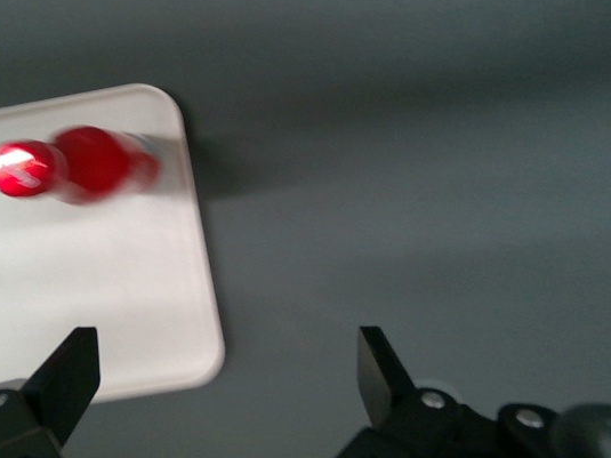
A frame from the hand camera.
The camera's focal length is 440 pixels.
Work out how much the end effector should move sideways and vertically to point at the bottle. 8.3 cm to the left and 5.2 cm up
Are my finger tips less than 7.9 cm off from the red cap? no
What is the projected distance from the fingertips to the bottle along the approach direction? 10.4 cm
